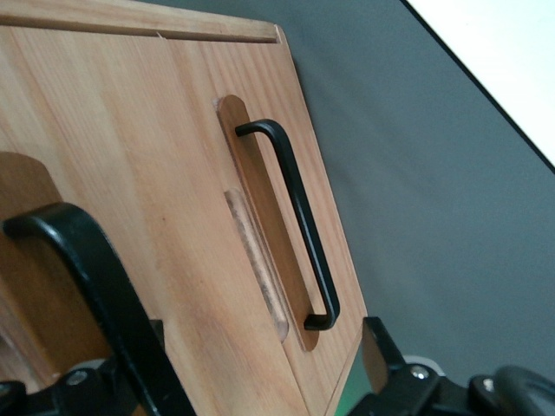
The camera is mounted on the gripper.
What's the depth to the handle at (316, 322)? 26.8 centimeters.
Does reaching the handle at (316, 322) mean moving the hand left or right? Right.
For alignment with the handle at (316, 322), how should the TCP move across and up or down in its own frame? Right 3.7 centimeters / down 5.3 centimeters.
